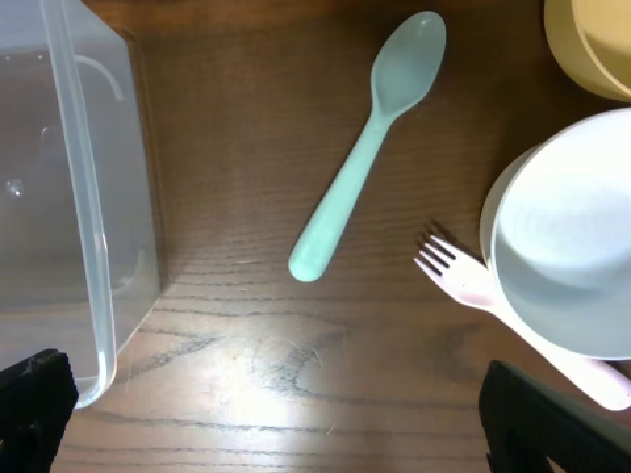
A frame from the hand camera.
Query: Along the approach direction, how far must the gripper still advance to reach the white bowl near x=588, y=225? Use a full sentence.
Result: The gripper's remaining advance to be level with the white bowl near x=588, y=225 is 15.1 centimetres.
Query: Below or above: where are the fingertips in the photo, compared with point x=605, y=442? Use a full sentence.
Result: The fingertips appear above point x=605, y=442 in the photo.
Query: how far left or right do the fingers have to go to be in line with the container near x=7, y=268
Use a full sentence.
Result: The side-to-side move that centers the gripper on the container near x=7, y=268 is 17.2 centimetres left.
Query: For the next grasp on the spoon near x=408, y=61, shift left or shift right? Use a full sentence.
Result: Relative to my fingers, the spoon near x=408, y=61 is on my right.
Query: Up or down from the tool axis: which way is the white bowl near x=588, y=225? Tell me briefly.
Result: Move the gripper down.
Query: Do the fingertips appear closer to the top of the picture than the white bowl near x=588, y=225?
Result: No.
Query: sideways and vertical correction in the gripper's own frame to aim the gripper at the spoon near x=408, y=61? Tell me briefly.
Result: The gripper should go 7.2 centimetres right and 6.1 centimetres up.
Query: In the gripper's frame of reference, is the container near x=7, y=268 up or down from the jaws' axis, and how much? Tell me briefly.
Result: Move the gripper 6.3 centimetres down.
